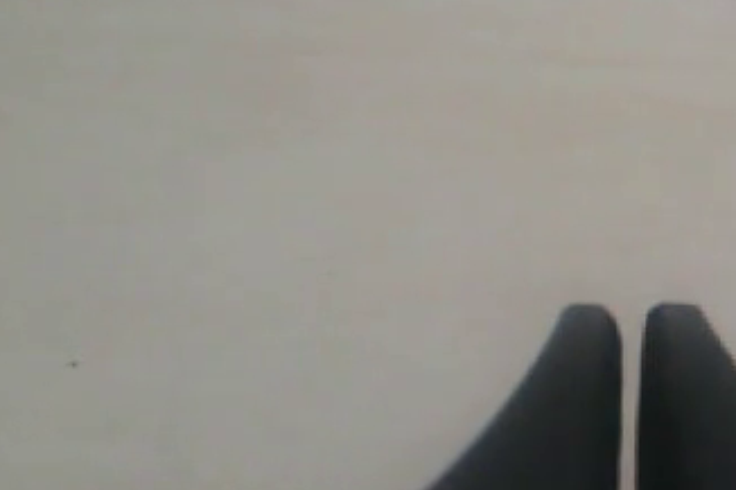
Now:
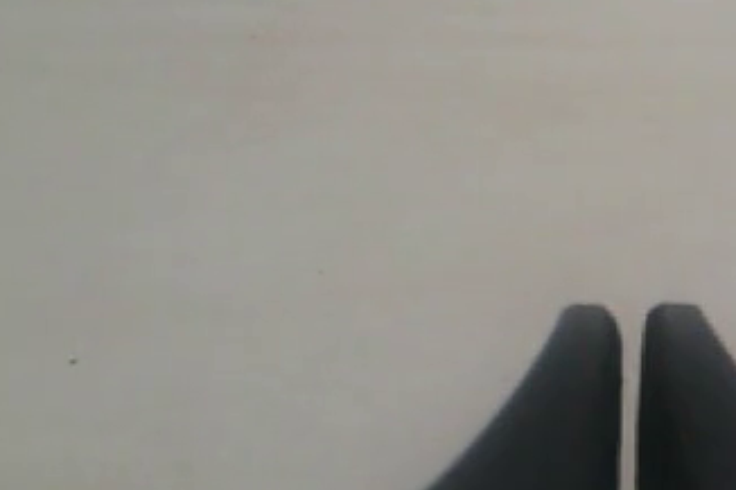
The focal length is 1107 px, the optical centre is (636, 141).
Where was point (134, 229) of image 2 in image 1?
[136, 234]
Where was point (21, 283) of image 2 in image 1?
[21, 284]
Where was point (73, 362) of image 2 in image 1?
[69, 365]
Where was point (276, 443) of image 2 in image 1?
[268, 455]
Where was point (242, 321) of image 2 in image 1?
[240, 331]
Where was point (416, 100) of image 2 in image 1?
[422, 117]
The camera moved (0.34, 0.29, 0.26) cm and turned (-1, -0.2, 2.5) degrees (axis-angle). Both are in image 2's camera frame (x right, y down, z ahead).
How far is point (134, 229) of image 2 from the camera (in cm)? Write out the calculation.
In image 1: (136, 234)
Lens distortion: small
Corrected for the turn = (136, 234) rotated by (1, 0.2, -2.5) degrees = (145, 236)
Parallax in x = 145 − 134 = 11 px
Pixels from centre = 145 − 636 = -491 px
Depth = (focal length × move right − pixels from centre × move ahead) ÷ parallax = (1107 × 0.34 − (-491) × 0.26) ÷ 11 = (376.38 − (-127.66)) ÷ 11 = 504.04 ÷ 11 = 45.8 cm
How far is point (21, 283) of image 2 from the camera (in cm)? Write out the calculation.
In image 1: (21, 284)
Lens distortion: too large to triangulate
Estimated depth ≈ 44.1 cm
